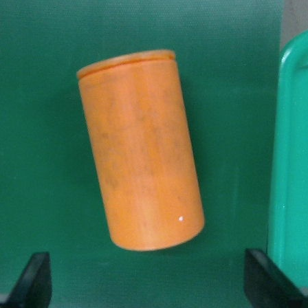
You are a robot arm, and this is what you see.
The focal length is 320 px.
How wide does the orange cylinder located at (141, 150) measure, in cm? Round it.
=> Approximately 4 cm.
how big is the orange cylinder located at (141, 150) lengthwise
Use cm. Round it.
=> Approximately 8 cm.
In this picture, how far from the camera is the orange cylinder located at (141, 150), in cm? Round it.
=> Approximately 13 cm.
